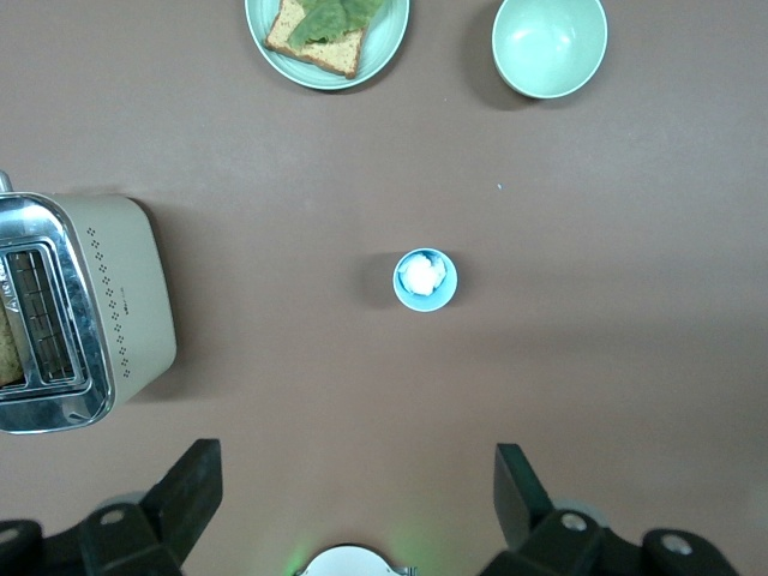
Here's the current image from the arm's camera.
1. What would you say the width of the blue cup at (420, 303) is? In centimetres, please.
8.2 cm
2. Length of the straight line joining the blue cup at (420, 303) and the toaster at (84, 293)? In centimetres, please.
37.1 cm
3. What's the depth to the toaster? In centimetres, please.
46.7 cm
4. If I'm looking through this camera, how far away is the blue cup at (420, 303)? In centimetres, please.
59.4 cm
